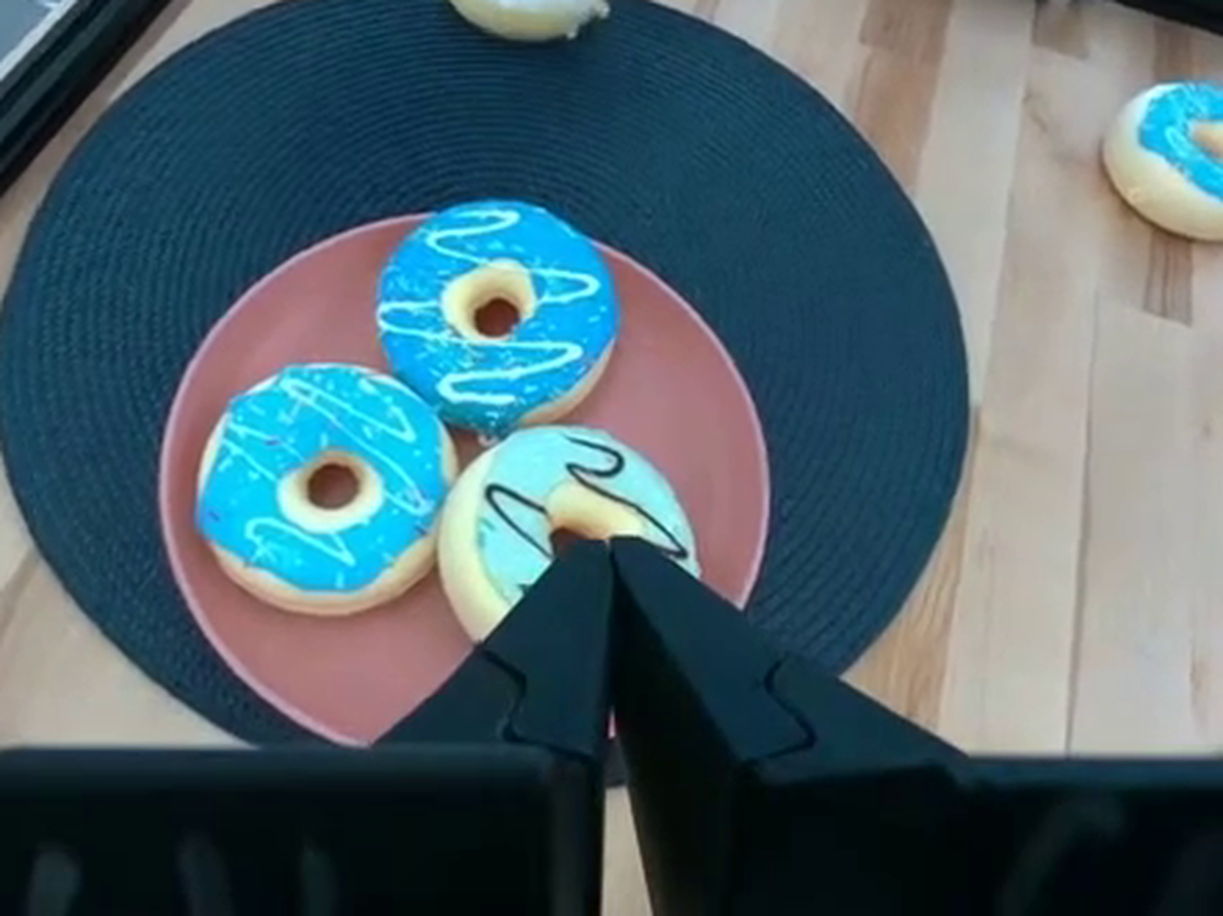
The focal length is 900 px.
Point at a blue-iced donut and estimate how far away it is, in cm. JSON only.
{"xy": [491, 253], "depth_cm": 32.0}
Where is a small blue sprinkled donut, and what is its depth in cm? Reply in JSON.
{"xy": [1199, 150], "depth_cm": 40.5}
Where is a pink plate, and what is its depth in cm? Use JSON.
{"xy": [344, 671], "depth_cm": 26.8}
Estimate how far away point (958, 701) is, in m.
0.31
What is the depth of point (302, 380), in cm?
29.8
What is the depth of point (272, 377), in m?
0.30
